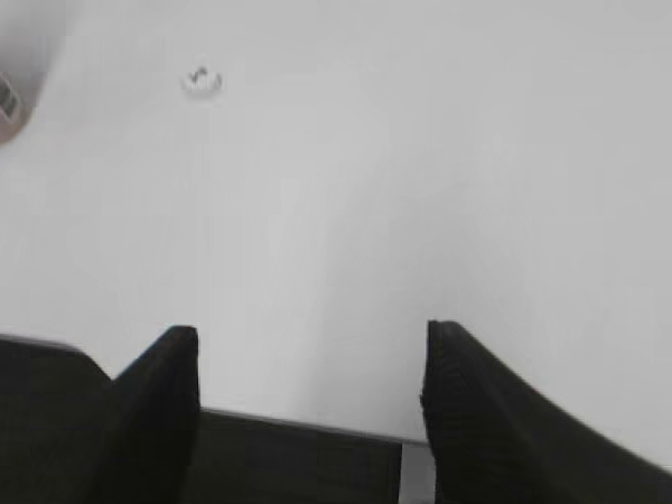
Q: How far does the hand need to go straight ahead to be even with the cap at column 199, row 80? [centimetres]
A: 32.2
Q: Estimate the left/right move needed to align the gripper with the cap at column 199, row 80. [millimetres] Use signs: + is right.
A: -78
